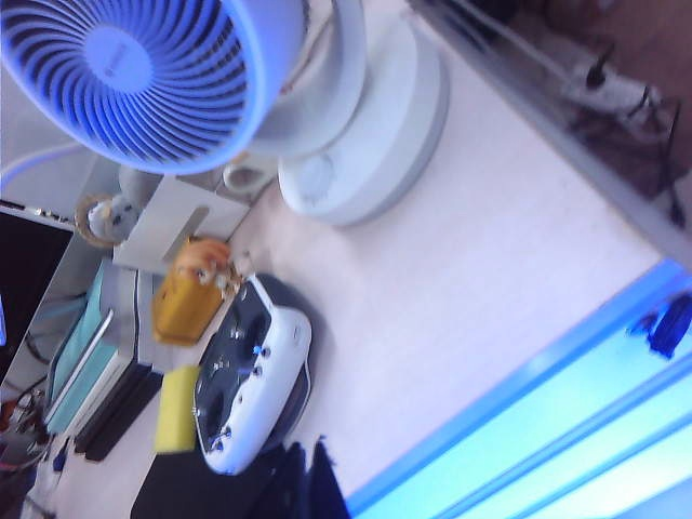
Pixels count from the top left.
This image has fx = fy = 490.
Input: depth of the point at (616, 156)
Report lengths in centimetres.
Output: 108.0 centimetres
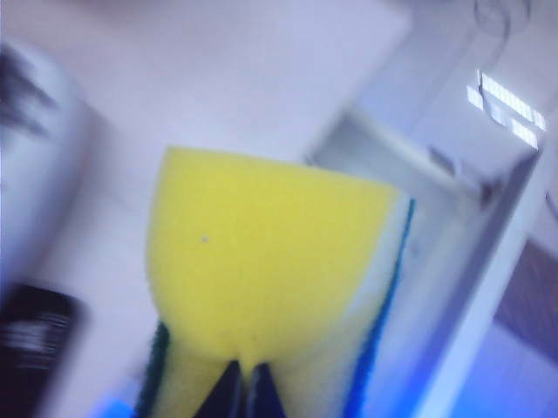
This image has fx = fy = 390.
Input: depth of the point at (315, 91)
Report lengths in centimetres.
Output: 31.0 centimetres
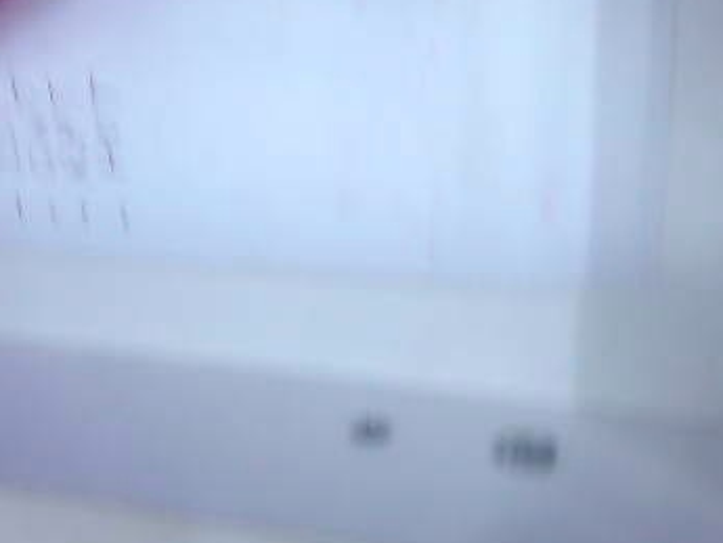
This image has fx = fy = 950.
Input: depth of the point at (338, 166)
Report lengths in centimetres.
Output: 20.8 centimetres
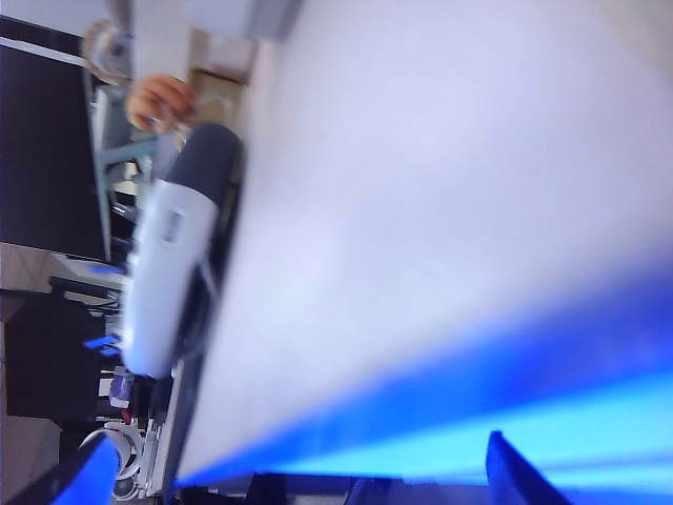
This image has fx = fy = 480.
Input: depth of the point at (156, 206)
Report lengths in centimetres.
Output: 29.0 centimetres
